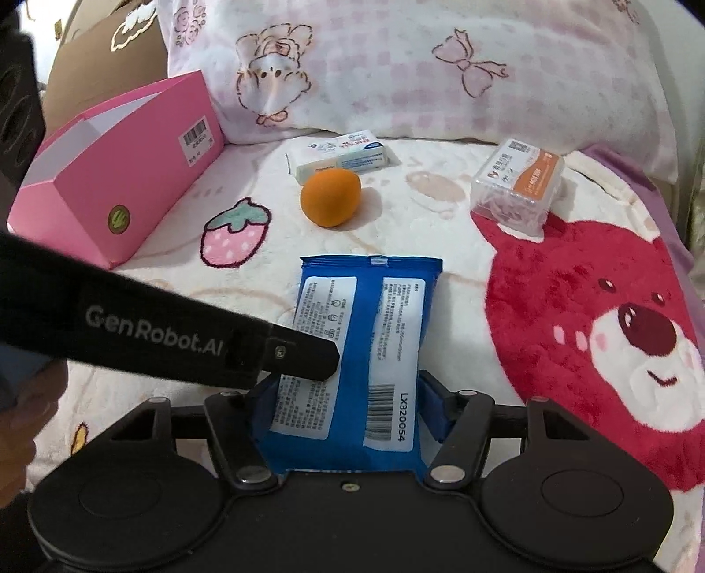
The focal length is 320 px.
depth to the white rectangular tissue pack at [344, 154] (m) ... 0.255
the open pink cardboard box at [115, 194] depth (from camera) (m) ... 0.215
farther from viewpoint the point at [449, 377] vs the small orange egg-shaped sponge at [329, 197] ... small orange egg-shaped sponge at [329, 197]
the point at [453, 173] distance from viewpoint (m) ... 0.256
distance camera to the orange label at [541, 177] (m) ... 0.200
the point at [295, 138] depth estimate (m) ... 0.324
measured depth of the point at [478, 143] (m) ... 0.281
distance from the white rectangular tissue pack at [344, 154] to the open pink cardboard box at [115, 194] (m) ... 0.202
